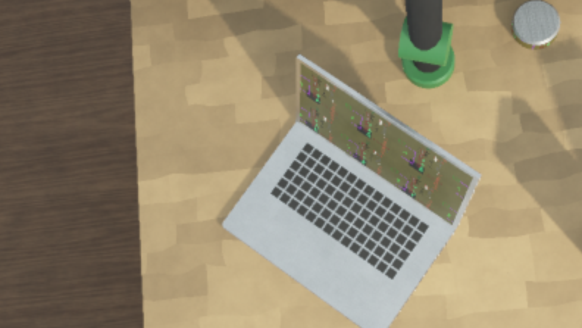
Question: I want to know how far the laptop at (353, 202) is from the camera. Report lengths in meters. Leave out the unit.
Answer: 1.50

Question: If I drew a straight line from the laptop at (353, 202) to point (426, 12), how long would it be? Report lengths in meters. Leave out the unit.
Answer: 0.40

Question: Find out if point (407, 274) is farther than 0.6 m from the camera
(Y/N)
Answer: Y

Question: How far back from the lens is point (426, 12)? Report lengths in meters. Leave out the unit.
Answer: 1.24

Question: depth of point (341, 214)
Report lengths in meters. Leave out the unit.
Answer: 1.50

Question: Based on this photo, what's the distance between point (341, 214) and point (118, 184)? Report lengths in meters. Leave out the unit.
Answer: 0.97

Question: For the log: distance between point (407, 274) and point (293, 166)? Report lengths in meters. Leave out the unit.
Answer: 0.28

